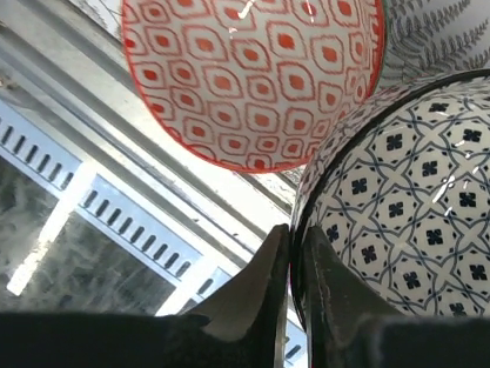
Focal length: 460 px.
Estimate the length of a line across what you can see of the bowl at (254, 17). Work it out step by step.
Actual size ≈ 11.4 cm
Edge pixels: (122, 27), (383, 27)
Apparent size = 383 − 122 = 261 px
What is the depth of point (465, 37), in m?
0.277
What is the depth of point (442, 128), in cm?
16.8
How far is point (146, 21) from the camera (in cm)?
20.8
